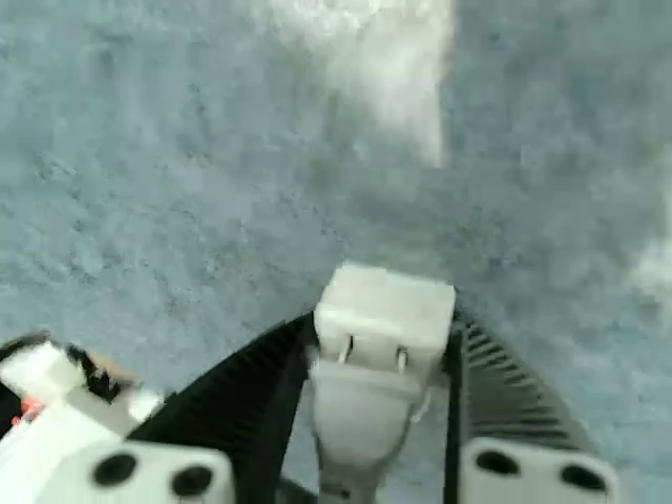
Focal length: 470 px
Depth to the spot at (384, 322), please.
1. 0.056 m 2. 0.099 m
2
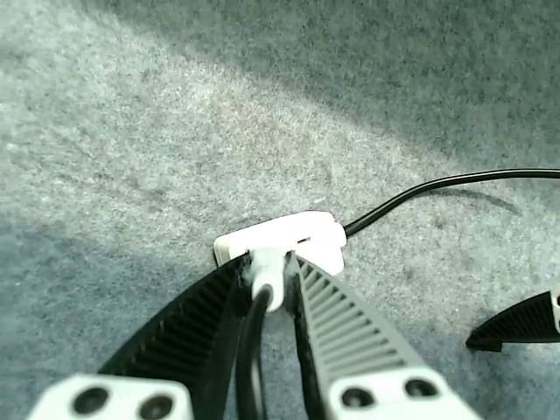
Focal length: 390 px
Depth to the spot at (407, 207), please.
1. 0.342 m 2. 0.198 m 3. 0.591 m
2
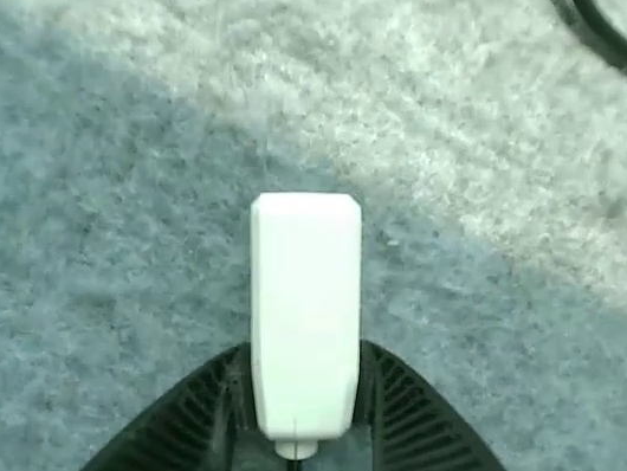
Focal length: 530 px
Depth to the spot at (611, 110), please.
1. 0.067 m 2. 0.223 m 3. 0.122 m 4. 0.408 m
3
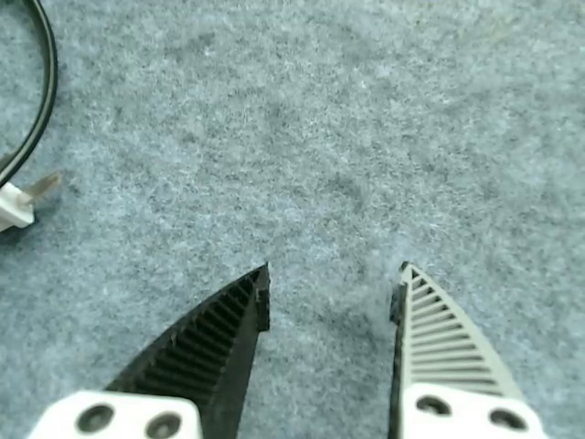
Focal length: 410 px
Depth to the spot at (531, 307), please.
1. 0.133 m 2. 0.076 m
1
